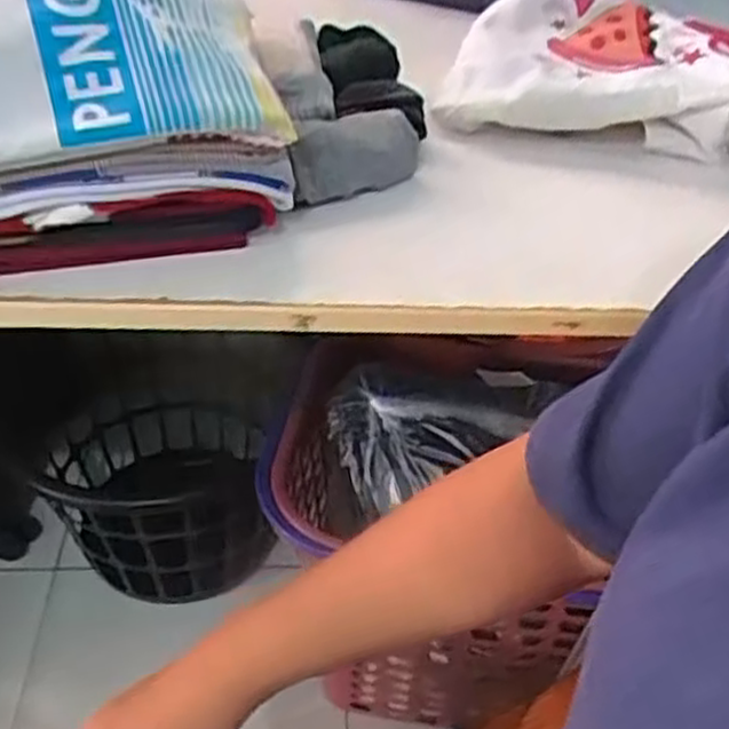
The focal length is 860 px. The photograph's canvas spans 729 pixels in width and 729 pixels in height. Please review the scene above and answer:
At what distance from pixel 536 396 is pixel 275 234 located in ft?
1.262

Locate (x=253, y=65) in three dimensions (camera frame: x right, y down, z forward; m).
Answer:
(-0.068, -0.183, 0.549)

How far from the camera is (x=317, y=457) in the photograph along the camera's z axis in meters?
0.970

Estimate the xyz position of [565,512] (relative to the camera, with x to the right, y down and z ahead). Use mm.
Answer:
(97, 71, 408)

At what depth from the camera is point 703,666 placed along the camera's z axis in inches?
10.16

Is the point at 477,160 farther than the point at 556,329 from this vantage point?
Yes

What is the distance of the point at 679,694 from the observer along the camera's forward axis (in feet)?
0.864

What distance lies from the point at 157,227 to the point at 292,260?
8.6cm

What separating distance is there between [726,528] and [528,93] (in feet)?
1.594

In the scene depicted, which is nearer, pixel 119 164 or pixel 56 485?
pixel 119 164

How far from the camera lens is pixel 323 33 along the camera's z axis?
0.707 metres

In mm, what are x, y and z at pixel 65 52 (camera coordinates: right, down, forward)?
(-166, -173, 500)

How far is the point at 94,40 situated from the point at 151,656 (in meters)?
0.833

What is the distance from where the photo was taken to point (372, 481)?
2.664 ft

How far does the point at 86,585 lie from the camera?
1.147m

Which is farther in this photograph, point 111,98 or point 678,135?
point 678,135

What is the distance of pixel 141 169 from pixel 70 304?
88 mm

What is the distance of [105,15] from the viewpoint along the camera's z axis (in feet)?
1.687

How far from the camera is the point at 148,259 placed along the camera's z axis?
54.3 cm

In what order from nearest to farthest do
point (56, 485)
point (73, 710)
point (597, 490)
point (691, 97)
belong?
point (597, 490) → point (691, 97) → point (56, 485) → point (73, 710)

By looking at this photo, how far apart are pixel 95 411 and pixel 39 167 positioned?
71.1 centimetres

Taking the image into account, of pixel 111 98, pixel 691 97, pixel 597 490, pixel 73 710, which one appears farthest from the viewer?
pixel 73 710

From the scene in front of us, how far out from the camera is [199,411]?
1.270 metres
